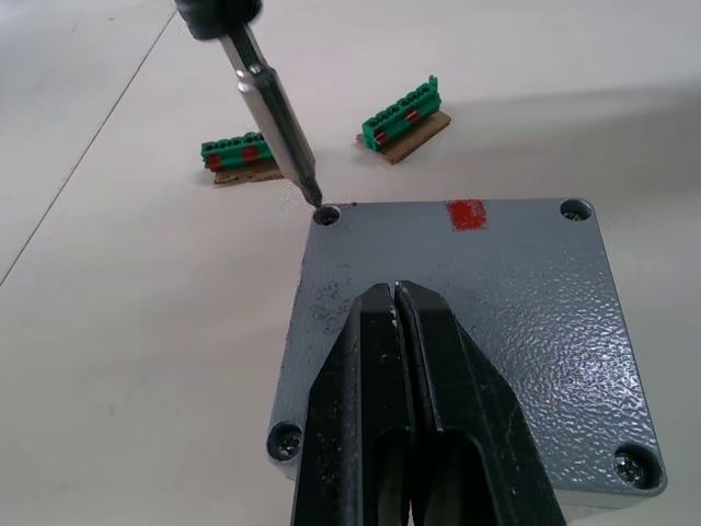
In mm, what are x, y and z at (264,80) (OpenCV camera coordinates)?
(-20, -41, 94)

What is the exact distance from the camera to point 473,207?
11.8 cm

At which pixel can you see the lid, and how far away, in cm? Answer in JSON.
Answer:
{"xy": [515, 328], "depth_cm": 9.7}

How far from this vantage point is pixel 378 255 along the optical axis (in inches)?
4.45

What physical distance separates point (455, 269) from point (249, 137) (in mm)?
150

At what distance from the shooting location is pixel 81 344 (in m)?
0.178

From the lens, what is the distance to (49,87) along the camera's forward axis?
310 millimetres

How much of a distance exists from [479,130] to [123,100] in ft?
0.769

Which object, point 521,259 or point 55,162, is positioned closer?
point 521,259

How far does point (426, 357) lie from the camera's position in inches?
2.90

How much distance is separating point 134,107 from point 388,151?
18.0cm

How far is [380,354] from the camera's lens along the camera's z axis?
73 mm

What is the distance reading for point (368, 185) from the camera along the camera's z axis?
209 mm

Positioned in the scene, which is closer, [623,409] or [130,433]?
[623,409]

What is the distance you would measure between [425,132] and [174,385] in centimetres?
16.7

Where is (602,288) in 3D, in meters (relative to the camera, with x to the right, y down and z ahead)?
(0.059, 0.006, 0.100)

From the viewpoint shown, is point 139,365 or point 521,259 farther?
point 139,365

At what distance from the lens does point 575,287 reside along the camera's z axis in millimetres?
101
